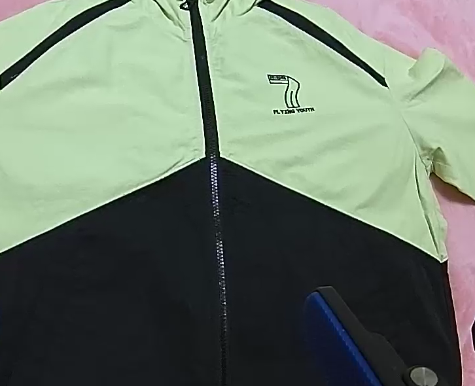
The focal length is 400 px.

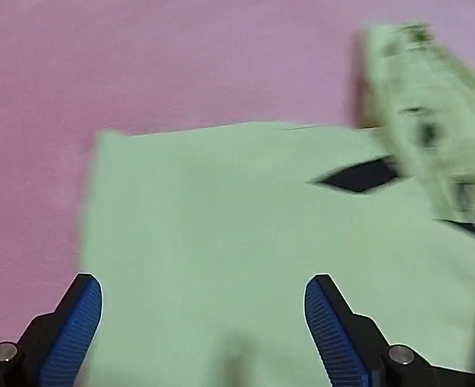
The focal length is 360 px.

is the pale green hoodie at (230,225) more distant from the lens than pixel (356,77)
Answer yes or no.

No.

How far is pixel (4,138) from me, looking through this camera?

Depth: 245 mm.

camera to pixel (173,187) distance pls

About 245 mm.

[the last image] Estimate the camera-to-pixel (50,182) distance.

Pixel (50,182) sits about 232 mm away.

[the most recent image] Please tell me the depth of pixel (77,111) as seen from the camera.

Depth: 275 mm.

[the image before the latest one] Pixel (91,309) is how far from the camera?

Approximately 334 mm.

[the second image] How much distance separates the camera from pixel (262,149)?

That's 282 mm.

